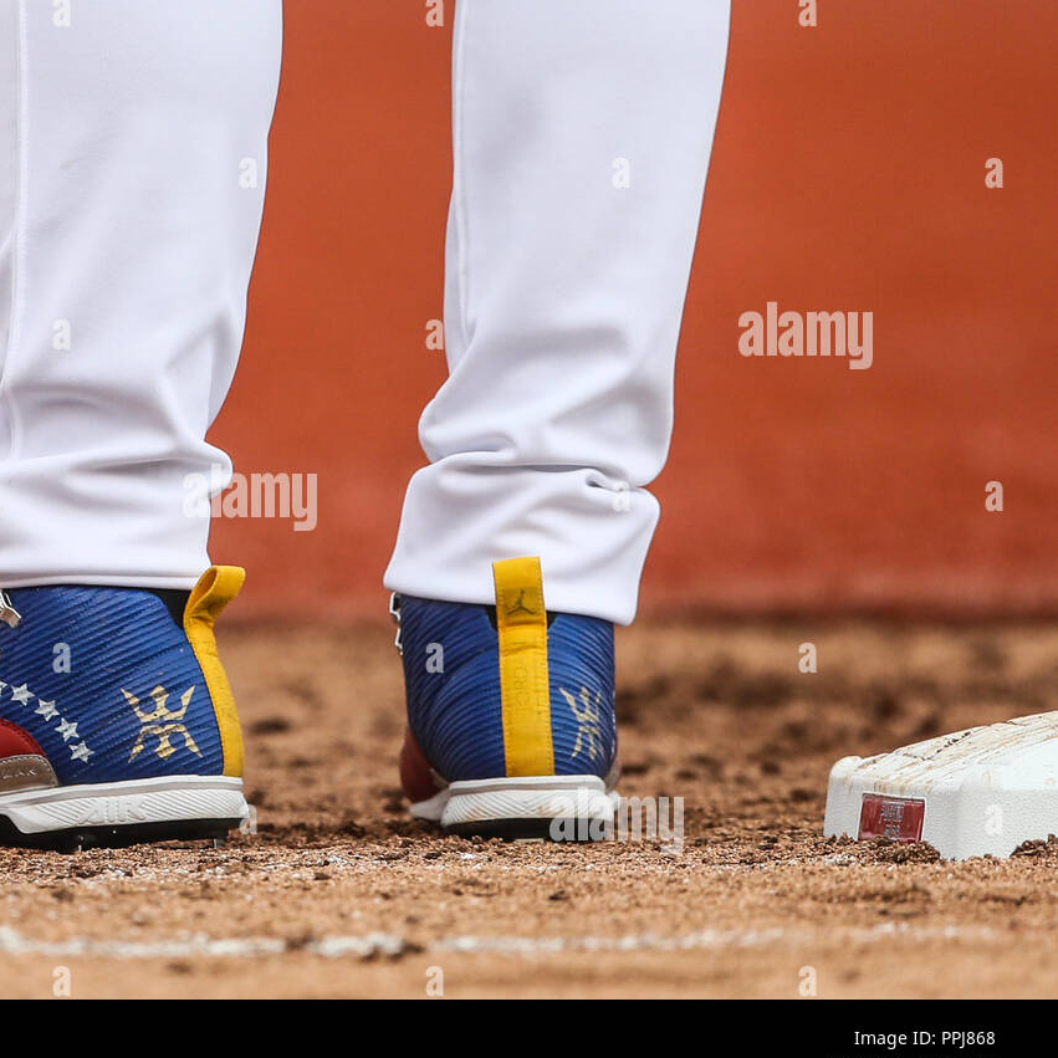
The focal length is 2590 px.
**Tell me if the white shoe sole at (0, 814) is beyond 3 feet from the camera.
A) No
B) Yes**
B)

**what is distance of the baseball cleat at (5, 732) to the camera
A) 7.4 feet
B) 4.6 feet**
B)

**How far is it from the baseball cleat at (5, 732) over to the yellow pull tab on heel at (524, 668)?
A) 1.7 feet
B) 0.9 feet**
B)

**Depth to the yellow pull tab on heel at (524, 668), please.
A) 9.0 feet
B) 4.7 feet**
B)

**What's the depth to the spot at (489, 245)?
A) 21.9 feet
B) 10.3 feet
C) 2.3 feet
D) 4.8 feet**
D)

**Find the distance between the spot at (151, 736) and the camera.
A) 19.4 feet
B) 4.5 feet
C) 9.4 feet
D) 40.2 feet**
B)

**From this vantage point, how far off is the spot at (16, 596)?
A) 9.6 feet
B) 4.6 feet**
B)

